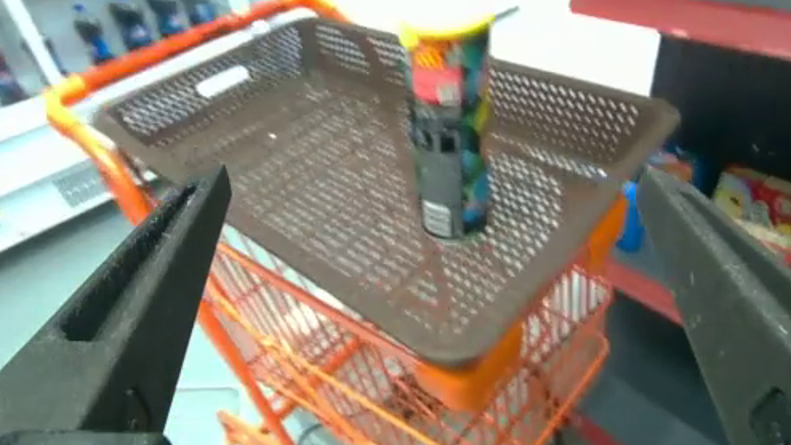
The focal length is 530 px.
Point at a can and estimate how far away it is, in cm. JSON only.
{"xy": [447, 53], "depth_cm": 34.8}
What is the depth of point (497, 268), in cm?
43.7
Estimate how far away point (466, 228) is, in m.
0.46
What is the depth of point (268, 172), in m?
0.56
